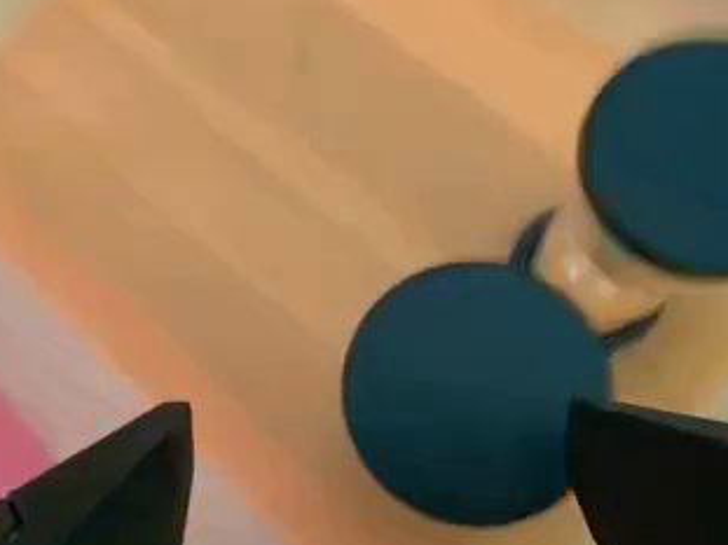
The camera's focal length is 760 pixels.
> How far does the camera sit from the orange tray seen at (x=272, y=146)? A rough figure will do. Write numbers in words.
Two hundred fifty-five millimetres
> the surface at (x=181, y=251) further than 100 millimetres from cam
Yep
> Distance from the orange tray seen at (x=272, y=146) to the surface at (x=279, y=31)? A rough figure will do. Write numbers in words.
Forty-three millimetres
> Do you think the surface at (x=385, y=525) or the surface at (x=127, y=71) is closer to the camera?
The surface at (x=385, y=525)
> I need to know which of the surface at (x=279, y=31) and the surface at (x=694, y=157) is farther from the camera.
The surface at (x=279, y=31)
